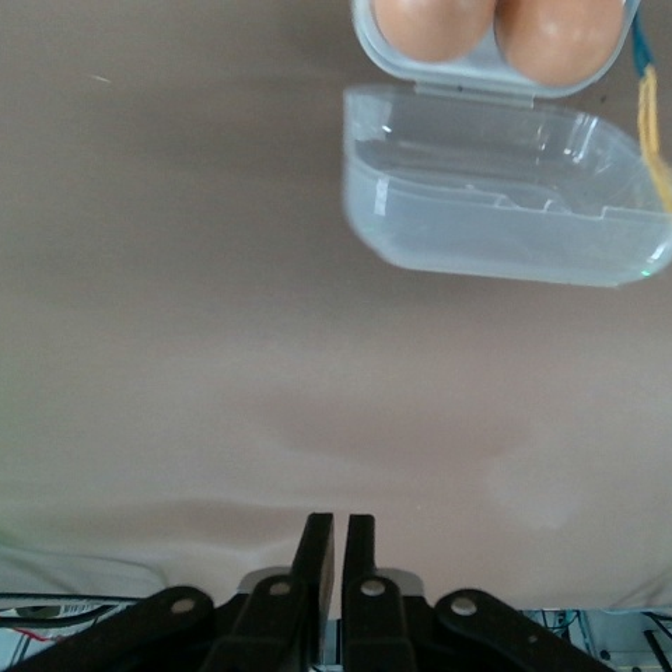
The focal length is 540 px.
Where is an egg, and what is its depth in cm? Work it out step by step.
Position in the image: (431, 31)
Endpoints: (380, 31), (486, 31)
Apparent size = 486 − 380 = 106 px
Actual size ≈ 3.7 cm
Distance from the camera = focal length × actual size / apparent size = 540 × 3.7 / 106 = 18.8 cm
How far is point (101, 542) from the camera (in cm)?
53.3
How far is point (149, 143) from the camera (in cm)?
25.6
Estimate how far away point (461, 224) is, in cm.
14.3
